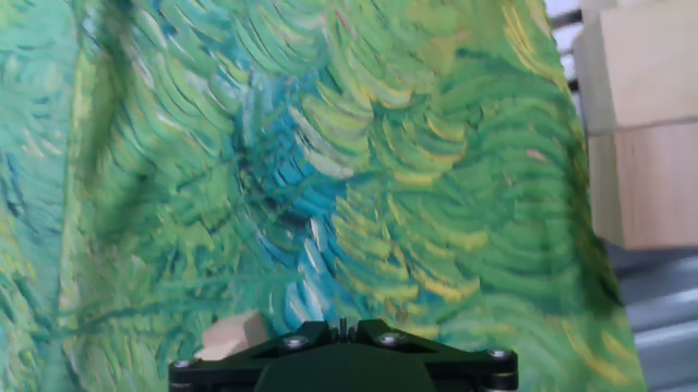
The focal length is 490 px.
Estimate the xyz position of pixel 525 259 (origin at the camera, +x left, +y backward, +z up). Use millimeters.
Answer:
(-109, -312, -43)

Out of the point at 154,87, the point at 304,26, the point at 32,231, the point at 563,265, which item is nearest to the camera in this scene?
the point at 563,265

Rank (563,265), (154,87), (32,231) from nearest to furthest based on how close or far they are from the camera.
(563,265), (154,87), (32,231)

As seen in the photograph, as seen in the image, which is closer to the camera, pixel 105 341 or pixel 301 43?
pixel 301 43

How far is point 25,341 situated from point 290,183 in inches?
9.77

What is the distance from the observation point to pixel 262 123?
0.336 metres

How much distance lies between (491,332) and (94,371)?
29.2 cm

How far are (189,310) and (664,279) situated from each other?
12.39 inches

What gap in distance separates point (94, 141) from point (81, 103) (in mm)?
26

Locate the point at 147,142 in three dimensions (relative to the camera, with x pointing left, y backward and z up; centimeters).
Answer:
(14.5, -35.2, 3.5)

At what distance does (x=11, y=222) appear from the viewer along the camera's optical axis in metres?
0.378

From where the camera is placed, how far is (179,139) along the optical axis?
34.9 cm

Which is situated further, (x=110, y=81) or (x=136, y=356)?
(x=136, y=356)

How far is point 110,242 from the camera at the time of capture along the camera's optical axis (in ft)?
1.155

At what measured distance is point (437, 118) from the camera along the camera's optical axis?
31.6 cm

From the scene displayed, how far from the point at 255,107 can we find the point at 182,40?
70 mm

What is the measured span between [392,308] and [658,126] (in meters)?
0.187

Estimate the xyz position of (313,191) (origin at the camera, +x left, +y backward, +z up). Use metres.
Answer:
(0.026, -0.334, 0.000)

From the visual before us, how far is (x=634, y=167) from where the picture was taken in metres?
0.245

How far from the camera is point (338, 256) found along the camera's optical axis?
33.5cm

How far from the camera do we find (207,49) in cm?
33.9

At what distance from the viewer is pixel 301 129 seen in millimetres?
333

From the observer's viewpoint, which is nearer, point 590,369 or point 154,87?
point 590,369
